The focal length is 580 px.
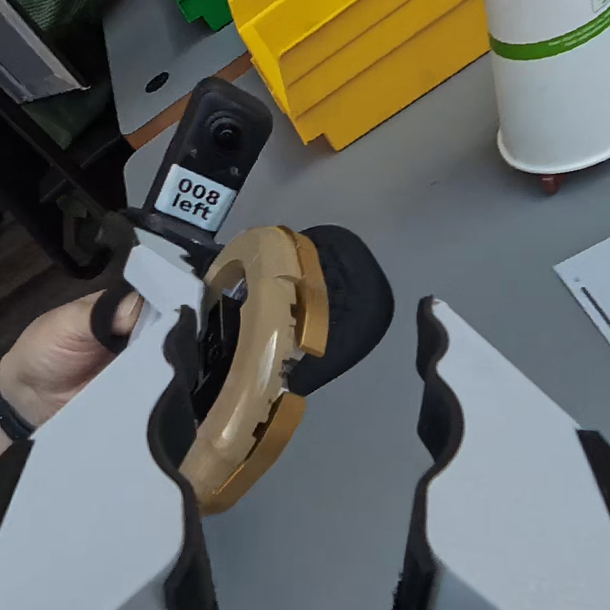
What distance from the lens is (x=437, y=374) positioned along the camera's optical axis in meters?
0.10

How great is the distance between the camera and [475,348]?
11.2 centimetres

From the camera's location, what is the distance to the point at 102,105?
108.9 centimetres

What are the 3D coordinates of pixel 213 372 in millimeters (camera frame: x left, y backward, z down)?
(30, -186, 23)

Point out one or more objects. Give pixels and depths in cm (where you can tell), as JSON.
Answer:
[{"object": "ring", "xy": [258, 381]}, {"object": "yellow bin", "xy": [370, 2], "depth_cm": 41.1}, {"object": "upturned white paper cup", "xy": [563, 39], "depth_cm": 29.6}]

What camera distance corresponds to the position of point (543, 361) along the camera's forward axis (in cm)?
30.2

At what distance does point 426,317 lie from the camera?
0.13 meters

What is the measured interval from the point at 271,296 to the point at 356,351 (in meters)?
0.19

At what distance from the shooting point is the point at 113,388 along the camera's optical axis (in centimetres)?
10.2

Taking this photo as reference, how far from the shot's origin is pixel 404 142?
460 mm

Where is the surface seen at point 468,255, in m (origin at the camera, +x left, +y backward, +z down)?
(-0.104, -0.367, -0.029)

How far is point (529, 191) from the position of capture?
37.4 centimetres

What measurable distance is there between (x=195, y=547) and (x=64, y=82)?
0.67m
